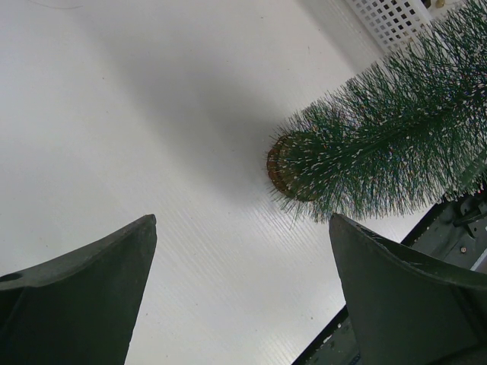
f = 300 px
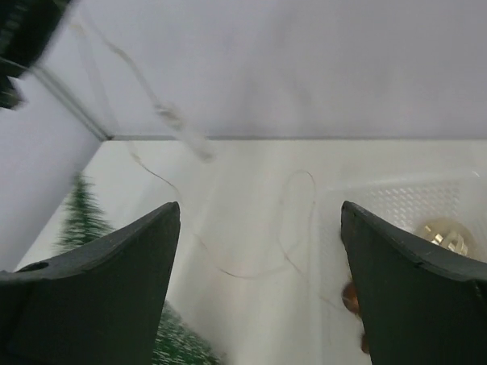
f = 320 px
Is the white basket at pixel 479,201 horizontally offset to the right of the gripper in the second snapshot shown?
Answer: yes
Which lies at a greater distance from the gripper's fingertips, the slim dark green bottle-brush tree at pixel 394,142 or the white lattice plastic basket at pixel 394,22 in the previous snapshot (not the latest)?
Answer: the white lattice plastic basket
